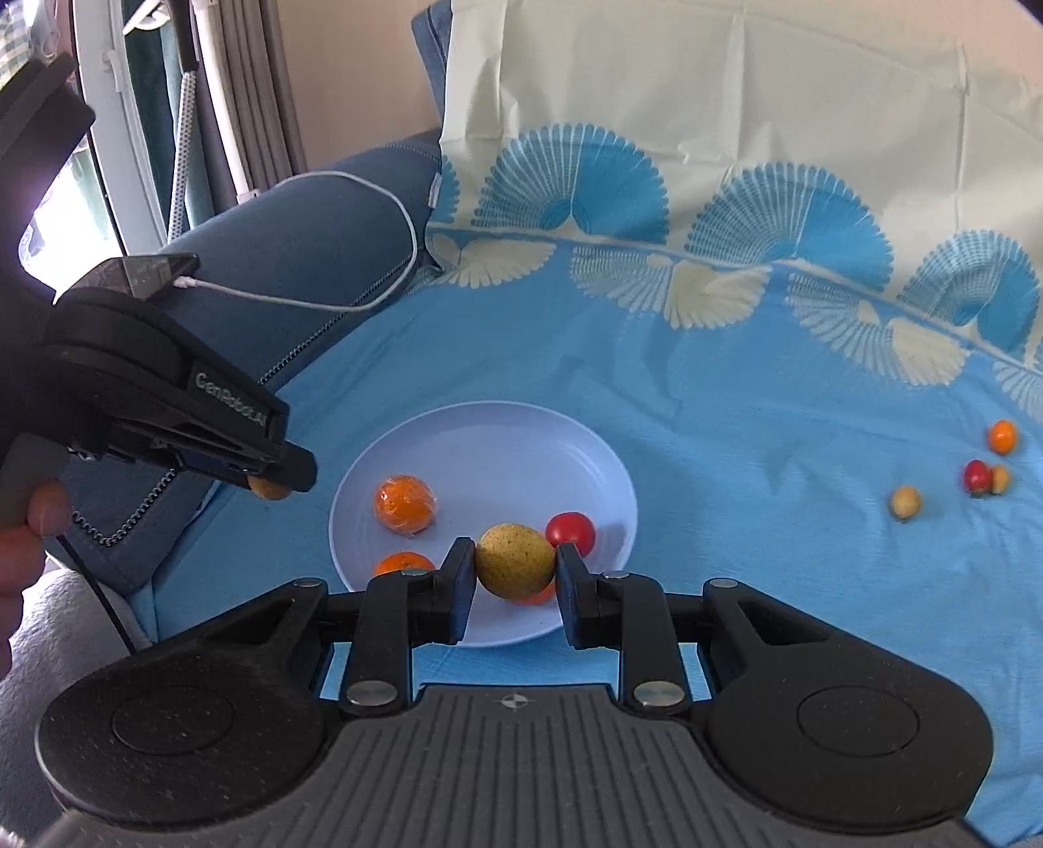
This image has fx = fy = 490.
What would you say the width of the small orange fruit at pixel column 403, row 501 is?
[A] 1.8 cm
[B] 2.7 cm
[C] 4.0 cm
[C] 4.0 cm
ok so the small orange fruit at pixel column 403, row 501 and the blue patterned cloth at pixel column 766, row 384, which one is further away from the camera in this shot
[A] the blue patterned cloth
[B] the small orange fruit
[A] the blue patterned cloth
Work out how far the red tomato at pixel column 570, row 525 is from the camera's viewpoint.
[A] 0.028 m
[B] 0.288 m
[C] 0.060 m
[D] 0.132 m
[B] 0.288 m
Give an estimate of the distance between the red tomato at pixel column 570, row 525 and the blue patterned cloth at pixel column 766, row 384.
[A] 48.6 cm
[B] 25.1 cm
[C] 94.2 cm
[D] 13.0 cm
[B] 25.1 cm
